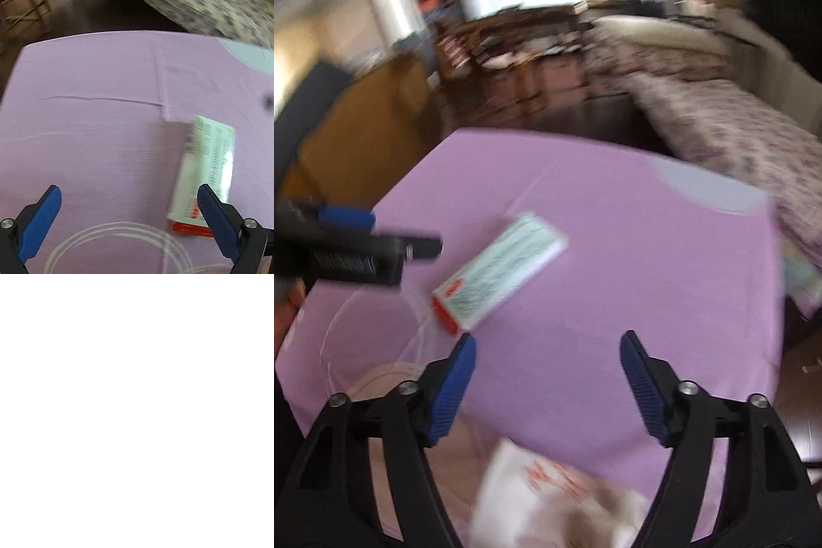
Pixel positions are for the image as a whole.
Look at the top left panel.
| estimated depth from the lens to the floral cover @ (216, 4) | 53 cm |
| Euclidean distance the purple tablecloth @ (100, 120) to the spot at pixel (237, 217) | 15 cm |
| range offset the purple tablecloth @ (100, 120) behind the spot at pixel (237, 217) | 11 cm |
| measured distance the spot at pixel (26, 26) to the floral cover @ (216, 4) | 136 cm |
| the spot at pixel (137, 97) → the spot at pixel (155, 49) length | 9 cm |
